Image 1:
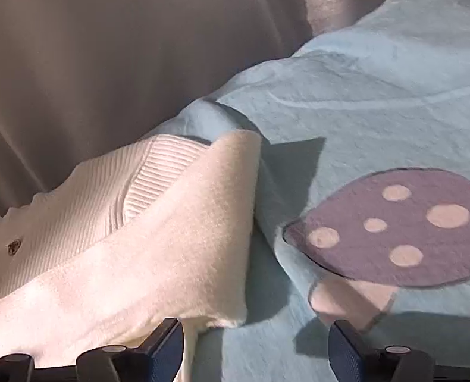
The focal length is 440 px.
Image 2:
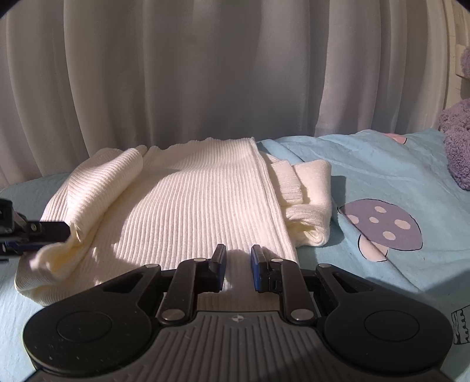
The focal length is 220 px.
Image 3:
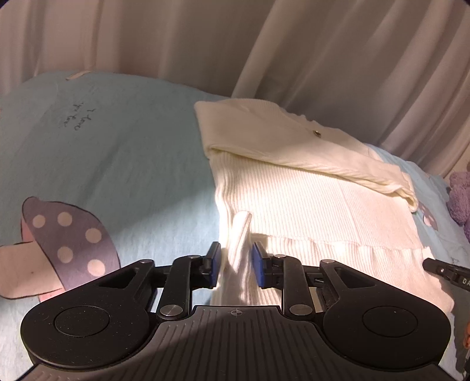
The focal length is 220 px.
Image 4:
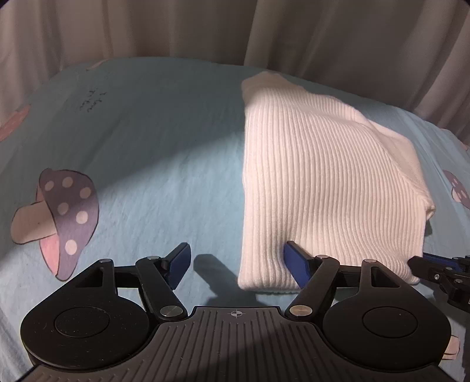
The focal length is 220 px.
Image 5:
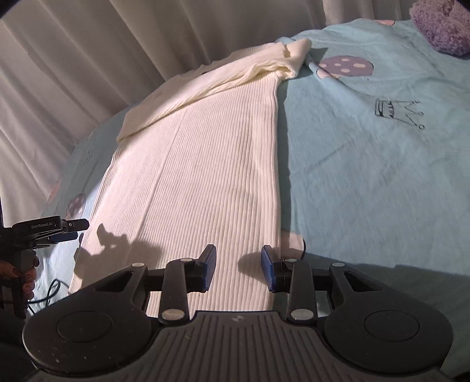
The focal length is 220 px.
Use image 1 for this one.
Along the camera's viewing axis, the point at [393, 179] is 22.0 cm out.
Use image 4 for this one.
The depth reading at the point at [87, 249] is 16.1 cm.
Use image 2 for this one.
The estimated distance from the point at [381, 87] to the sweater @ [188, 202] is 49.0 cm.
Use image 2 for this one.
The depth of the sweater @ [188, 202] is 20.1 cm.
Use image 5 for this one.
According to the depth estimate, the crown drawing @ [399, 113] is 17.3 cm from the camera.
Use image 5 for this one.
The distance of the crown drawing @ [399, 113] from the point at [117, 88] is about 75.8 cm.
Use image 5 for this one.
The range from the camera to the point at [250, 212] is 19.0 cm.
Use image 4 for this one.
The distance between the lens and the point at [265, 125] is 19.7 cm.
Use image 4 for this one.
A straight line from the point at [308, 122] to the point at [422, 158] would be 27.2 cm long.
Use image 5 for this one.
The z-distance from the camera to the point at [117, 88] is 58.4 cm.
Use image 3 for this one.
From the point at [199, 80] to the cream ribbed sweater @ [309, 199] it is 37.3 cm.
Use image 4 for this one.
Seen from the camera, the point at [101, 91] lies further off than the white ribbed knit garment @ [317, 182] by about 15.3 cm.
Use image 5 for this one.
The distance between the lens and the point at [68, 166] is 66.7 cm.
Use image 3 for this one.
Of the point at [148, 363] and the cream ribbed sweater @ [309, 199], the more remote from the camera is the cream ribbed sweater @ [309, 199].
